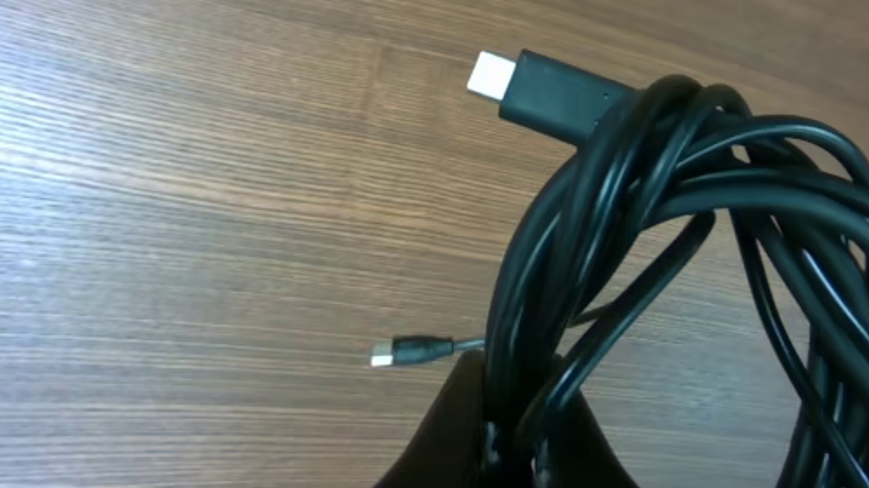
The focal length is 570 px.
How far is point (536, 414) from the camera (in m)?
0.075
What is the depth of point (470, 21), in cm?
31.7
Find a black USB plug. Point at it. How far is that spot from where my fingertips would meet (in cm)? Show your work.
Where the fingertips would meet: at (511, 383), depth ≈ 9.5 cm
Black USB plug: at (557, 98), depth ≈ 9.6 cm
Ahead = object depth − fingertip depth = 9.6 − 9.5 = 0.1 cm
Right of the fingertips ≈ 0.8 cm
Down from the fingertips ≈ -4.8 cm
Straight-line distance = √(ahead² + right² + down²) = √(0.1² + 0.8² + (-4.8)²) = 4.9 cm
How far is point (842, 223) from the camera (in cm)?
9.3
